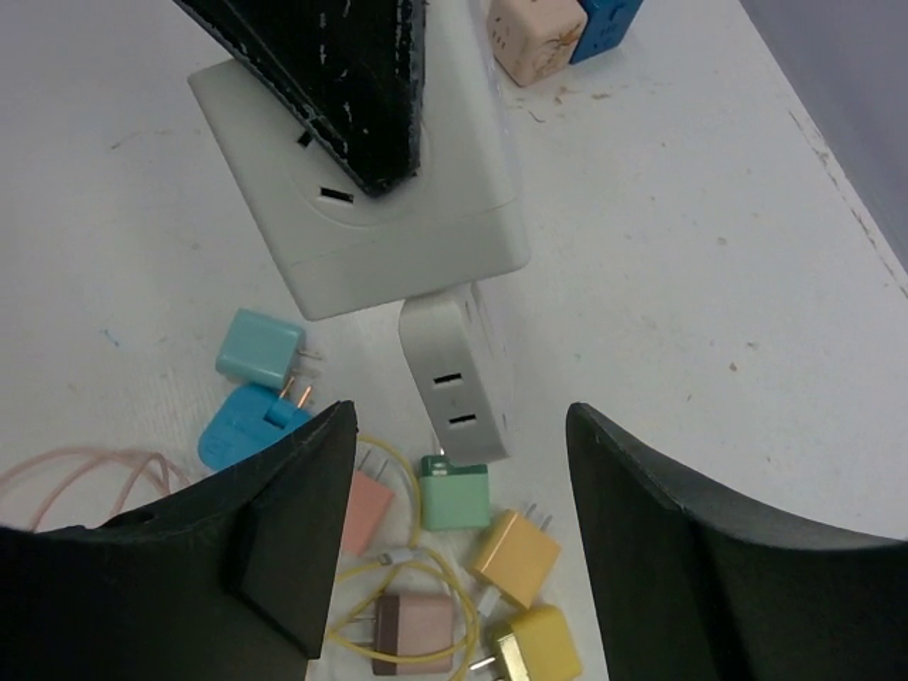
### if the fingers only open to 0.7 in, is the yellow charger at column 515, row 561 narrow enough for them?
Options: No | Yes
No

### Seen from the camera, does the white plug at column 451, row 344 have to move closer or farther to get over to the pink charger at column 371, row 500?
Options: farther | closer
farther

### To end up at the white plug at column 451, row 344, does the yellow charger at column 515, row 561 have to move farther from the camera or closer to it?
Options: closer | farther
closer

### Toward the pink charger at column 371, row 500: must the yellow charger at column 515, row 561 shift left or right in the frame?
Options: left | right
left

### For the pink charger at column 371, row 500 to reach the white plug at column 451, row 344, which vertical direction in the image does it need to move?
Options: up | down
up

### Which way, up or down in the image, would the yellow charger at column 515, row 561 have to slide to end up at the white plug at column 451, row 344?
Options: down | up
up

